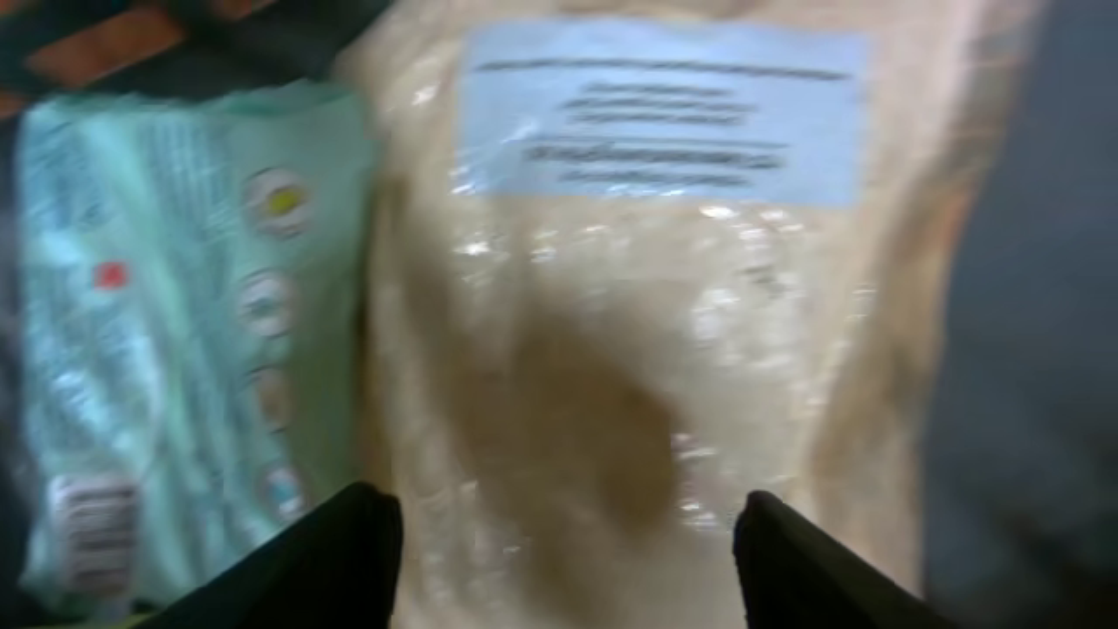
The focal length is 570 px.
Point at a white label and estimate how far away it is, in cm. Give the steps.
Location: (95, 500)
Opposite edges: (93, 477), (93, 593)
Apparent span = 593 - 477 = 116 px
Physical span ≈ 2.5 cm
Depth = focal length · physical span / apparent span = 570 · 2.5 / 116 = 12.3 cm
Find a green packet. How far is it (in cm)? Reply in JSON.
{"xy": [196, 221], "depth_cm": 11.4}
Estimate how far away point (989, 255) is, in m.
0.162
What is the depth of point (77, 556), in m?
0.122
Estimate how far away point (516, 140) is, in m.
0.119
